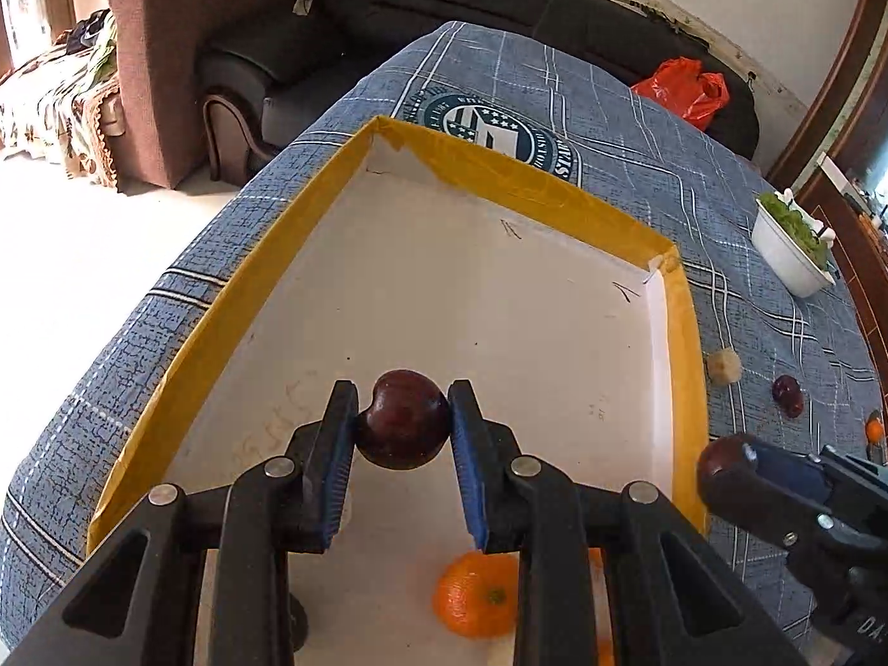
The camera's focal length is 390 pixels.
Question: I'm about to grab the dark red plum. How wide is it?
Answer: 2.5 cm, roughly.

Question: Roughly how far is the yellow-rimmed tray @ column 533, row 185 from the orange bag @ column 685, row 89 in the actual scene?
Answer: Close to 102.9 cm.

